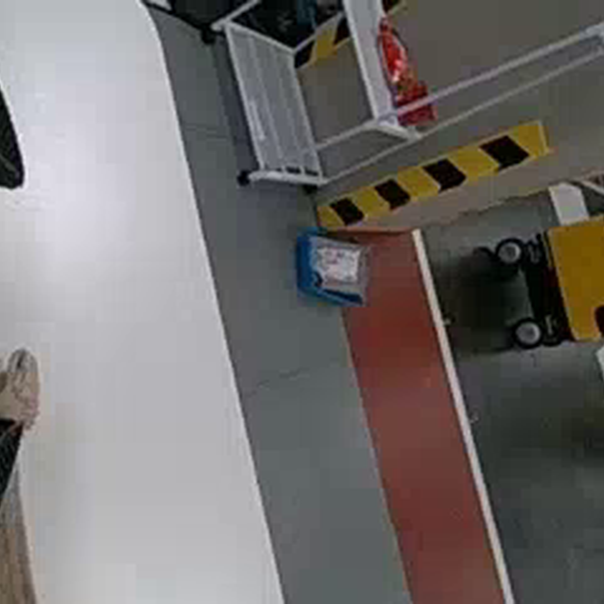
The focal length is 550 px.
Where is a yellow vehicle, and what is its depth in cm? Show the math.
Pixel: (580, 262)
Opposite edges: (562, 228), (586, 339)
Size in the image = √((586 − 562)² + (339 − 228)²) = 114 px
Actual size ≈ 69.1 cm
Depth = focal length × actual size ÷ size in the image = 550 × 69.1 ÷ 114 = 333.4 cm
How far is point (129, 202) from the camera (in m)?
0.381
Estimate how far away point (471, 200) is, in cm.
212.0
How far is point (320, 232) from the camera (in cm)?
201.5
